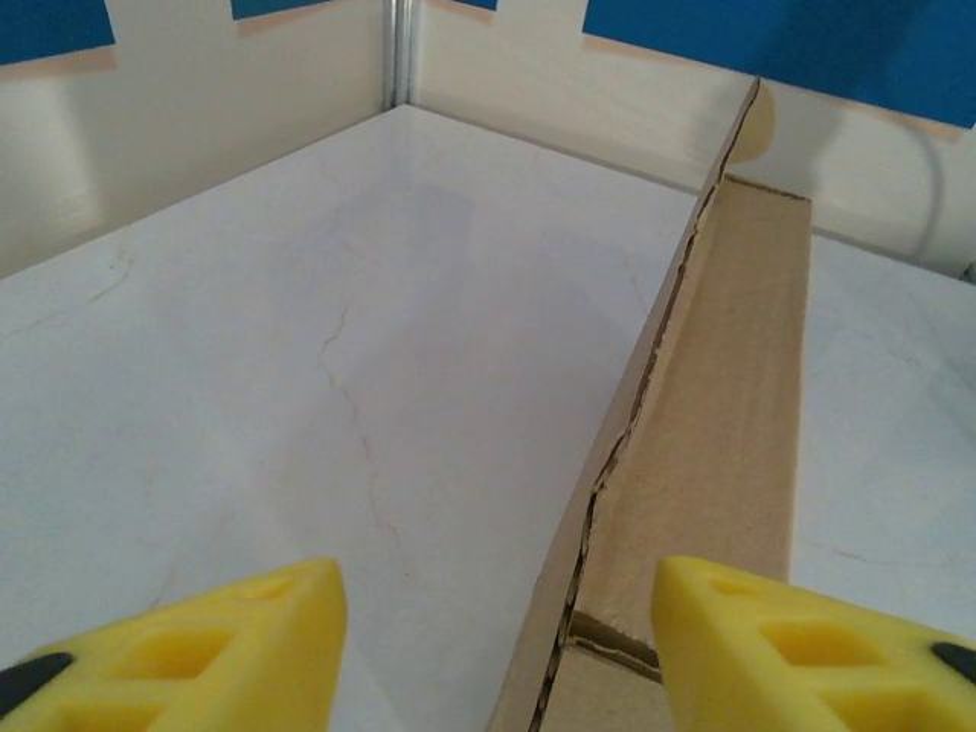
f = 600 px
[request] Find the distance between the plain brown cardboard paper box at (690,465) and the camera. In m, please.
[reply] About 0.164 m
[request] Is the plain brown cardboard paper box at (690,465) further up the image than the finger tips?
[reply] Yes
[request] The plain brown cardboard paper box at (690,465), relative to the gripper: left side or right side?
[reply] Right
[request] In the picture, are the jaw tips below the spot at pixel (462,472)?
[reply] Yes
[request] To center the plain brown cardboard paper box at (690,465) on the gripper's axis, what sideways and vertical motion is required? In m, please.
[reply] Right 0.053 m / down 0.024 m
